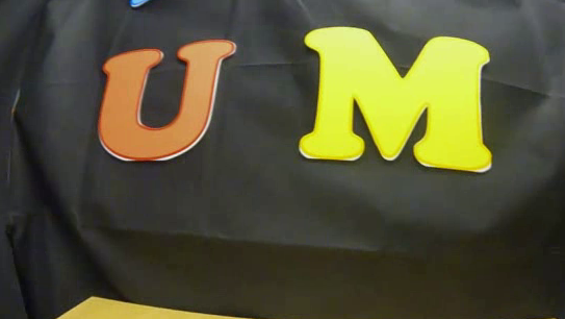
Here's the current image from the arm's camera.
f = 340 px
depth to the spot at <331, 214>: 21.4 inches
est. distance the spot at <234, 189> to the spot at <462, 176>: 15.6 inches
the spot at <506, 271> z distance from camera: 19.2 inches
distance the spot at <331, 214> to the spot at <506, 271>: 14.2 inches
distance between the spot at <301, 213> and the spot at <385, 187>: 5.9 inches
